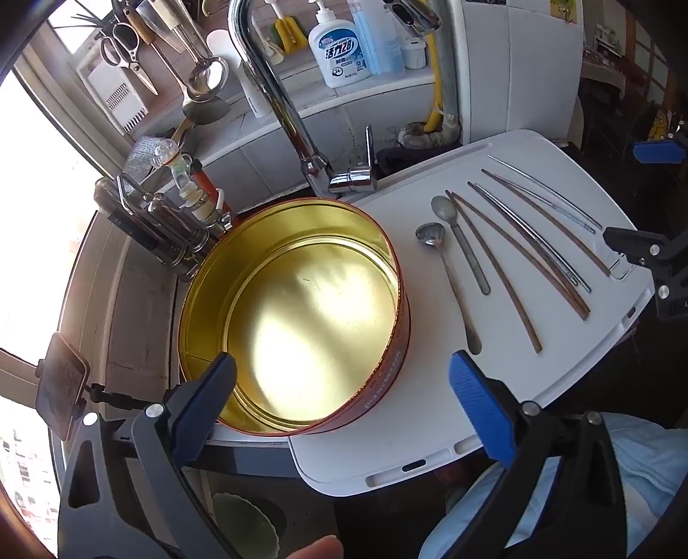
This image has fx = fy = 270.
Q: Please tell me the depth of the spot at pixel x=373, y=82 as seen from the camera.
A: 14.6 in
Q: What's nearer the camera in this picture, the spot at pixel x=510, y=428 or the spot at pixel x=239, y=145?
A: The spot at pixel x=510, y=428
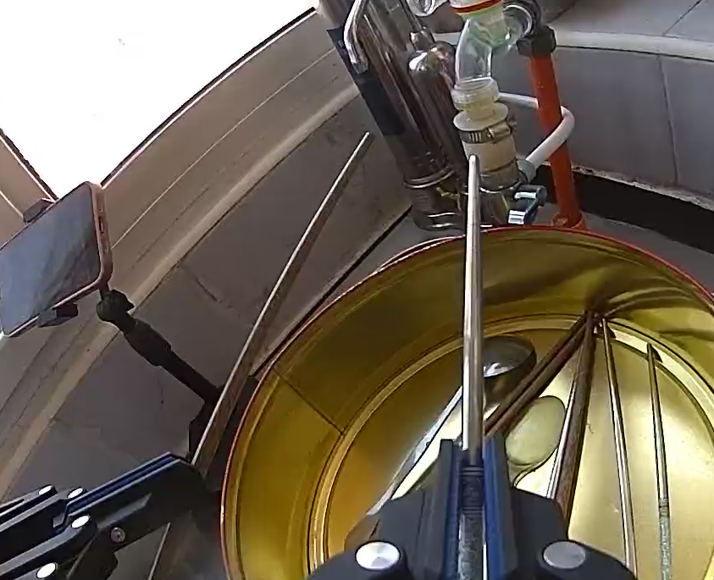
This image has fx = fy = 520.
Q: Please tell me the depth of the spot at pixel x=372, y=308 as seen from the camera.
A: 13.2 in
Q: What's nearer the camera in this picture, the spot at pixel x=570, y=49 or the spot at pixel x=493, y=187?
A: The spot at pixel x=493, y=187
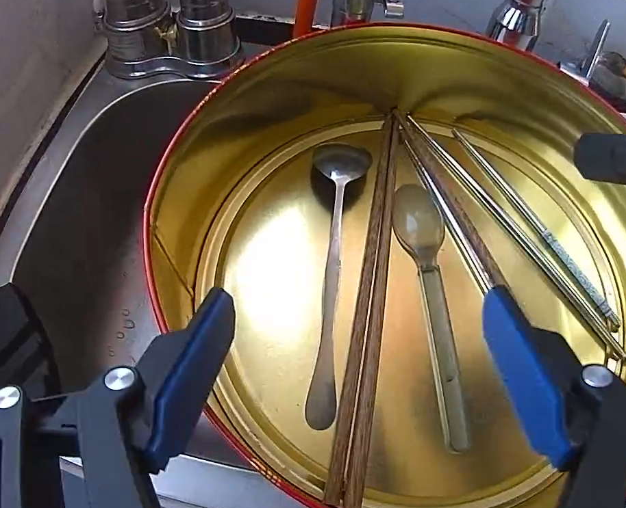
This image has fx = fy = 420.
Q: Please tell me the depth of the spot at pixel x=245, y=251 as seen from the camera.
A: 9.2 in
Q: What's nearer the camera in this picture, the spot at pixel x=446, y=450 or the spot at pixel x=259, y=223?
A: The spot at pixel x=446, y=450
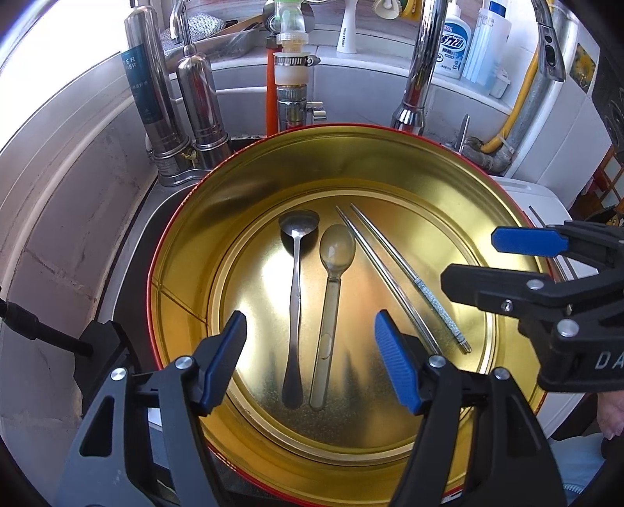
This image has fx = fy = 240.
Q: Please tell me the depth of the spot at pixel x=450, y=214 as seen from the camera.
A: 8.7 in
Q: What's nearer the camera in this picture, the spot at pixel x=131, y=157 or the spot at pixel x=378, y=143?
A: The spot at pixel x=378, y=143
